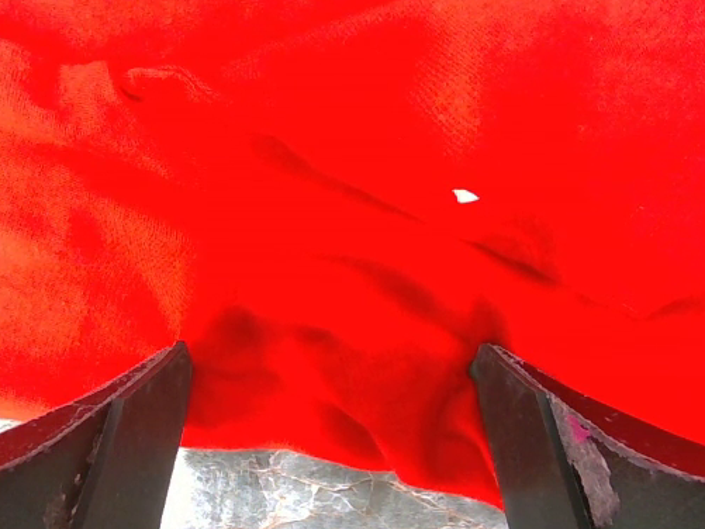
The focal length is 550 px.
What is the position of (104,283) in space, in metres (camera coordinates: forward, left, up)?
(0.149, 0.068, -0.005)

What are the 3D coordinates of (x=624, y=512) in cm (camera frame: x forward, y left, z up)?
(7.4, -3.7, -3.4)

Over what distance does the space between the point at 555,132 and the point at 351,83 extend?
5.0 centimetres

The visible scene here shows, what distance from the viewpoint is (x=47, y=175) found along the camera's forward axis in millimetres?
145

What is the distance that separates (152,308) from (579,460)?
11.2cm

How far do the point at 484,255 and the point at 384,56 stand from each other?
5.6 centimetres

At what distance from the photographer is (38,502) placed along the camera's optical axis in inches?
2.87

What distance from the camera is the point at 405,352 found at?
14.7 cm

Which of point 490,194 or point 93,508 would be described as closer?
point 93,508

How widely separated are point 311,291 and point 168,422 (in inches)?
1.92

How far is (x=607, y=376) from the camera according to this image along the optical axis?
5.83 inches

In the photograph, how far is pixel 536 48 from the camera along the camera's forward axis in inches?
5.06

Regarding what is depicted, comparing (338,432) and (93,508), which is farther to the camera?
(338,432)

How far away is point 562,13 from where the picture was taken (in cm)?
12.8

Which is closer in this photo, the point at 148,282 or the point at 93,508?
the point at 93,508

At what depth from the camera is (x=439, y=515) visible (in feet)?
0.509

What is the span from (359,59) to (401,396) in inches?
3.40

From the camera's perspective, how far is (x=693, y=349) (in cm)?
14.5

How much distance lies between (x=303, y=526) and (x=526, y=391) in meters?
0.083

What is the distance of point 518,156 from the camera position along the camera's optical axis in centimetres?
13.2

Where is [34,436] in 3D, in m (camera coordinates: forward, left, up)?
(0.085, 0.051, -0.028)
